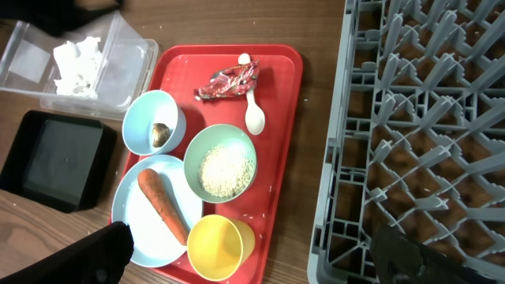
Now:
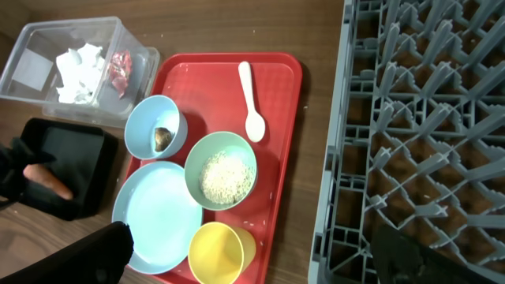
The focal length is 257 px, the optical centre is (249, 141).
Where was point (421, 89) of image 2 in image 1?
[423, 82]
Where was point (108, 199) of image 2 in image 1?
[107, 191]
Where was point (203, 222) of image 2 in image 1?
[203, 215]
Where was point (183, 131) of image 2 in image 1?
[181, 125]
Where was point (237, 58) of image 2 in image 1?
[237, 50]
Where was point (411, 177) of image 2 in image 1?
[412, 171]
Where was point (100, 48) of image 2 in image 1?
[98, 40]
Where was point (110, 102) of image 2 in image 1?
[109, 94]
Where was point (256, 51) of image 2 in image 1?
[257, 43]
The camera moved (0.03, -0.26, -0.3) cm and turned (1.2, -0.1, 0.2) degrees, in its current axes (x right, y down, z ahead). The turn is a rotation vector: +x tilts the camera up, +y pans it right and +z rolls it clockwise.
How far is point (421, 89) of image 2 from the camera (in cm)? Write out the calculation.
Match in image 1: (423, 82)
Lens distortion: small
With the camera's turn undone = (423, 82) rotated by (-1.2, 0.1, -0.2) degrees = (423, 87)
Disparity in x = 423 - 421 = 2 px, too small to triangulate
Estimated depth ~ 34.1 cm
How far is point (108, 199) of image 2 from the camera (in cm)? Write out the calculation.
Match in image 1: (107, 191)
Lens distortion: small
With the camera's turn undone = (107, 191) rotated by (-1.2, 0.1, -0.2) degrees = (107, 197)
Disparity in y = 197 - 199 = -2 px, too small to triangulate
Estimated depth ~ 49.7 cm
